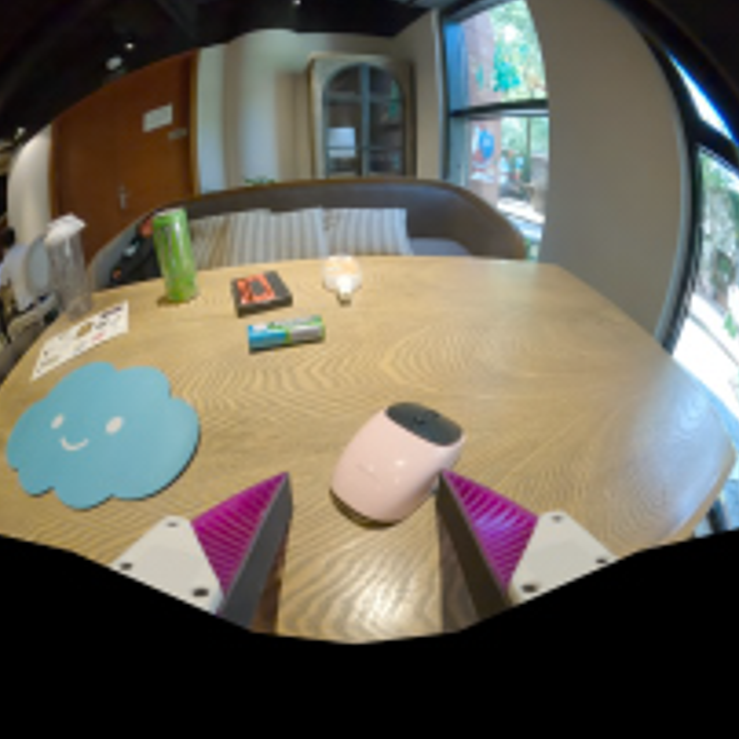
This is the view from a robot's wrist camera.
[INFO] the round wooden table near <495, 349> depth estimate: 34.4cm
[INFO] depth gap the bench near <312, 217> vs the green bottle near <173, 254>: 85.1cm
[INFO] range the dark book near <261, 294> to the green bottle near <173, 254>: 16.5cm
[INFO] camera-nearest of the point at <579, 342> and the dark book near <261, 294>: the point at <579, 342>
[INFO] nearer the camera, the point at <122, 170> or the point at <448, 224>: the point at <448, 224>
[INFO] the point at <367, 137> camera distance: 204.6cm
[INFO] the point at <104, 462> depth from viewpoint: 19.4cm
